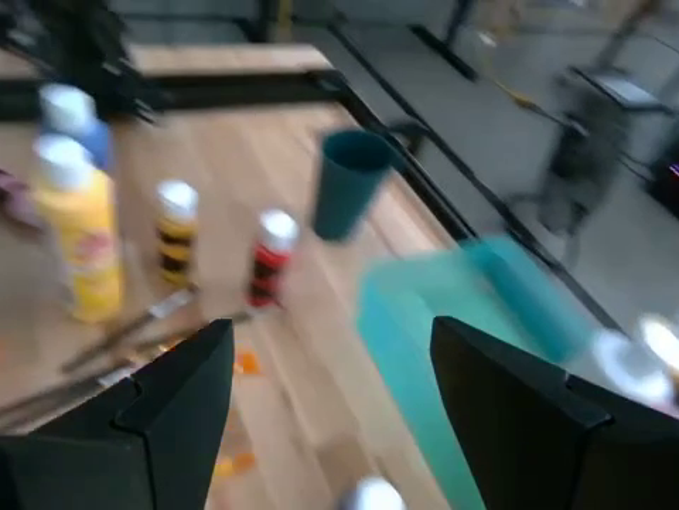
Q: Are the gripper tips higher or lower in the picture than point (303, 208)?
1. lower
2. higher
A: 1.
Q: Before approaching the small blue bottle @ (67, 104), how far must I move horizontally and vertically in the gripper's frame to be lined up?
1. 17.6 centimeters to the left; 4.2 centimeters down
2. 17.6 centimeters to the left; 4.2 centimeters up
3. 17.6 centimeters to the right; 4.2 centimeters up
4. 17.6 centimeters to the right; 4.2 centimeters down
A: 2.
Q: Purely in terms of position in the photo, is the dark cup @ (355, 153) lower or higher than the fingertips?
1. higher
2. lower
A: 1.
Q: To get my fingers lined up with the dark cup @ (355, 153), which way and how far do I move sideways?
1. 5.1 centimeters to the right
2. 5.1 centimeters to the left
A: 1.
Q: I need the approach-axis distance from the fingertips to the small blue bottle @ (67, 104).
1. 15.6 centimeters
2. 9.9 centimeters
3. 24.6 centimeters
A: 3.
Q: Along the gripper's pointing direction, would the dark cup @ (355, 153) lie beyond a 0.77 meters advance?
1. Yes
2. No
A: 2.
